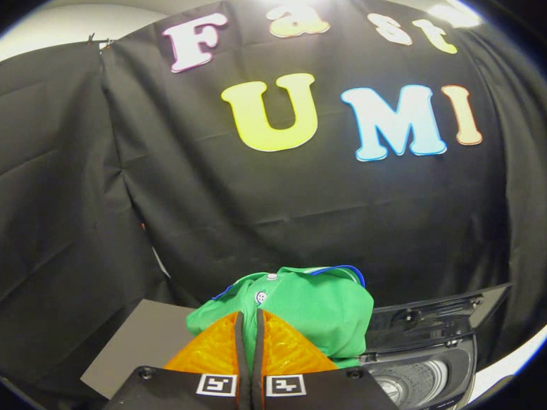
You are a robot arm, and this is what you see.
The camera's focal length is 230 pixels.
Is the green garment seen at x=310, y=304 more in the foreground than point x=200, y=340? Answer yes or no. No.
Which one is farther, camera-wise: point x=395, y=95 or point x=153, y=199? Point x=153, y=199.
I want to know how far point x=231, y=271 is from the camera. 95.3cm.
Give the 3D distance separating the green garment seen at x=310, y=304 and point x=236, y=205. 75.8cm.
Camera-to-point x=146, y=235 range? 87.7cm.
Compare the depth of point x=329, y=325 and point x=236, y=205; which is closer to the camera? Point x=329, y=325.
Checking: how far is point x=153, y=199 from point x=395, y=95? 104.3cm.
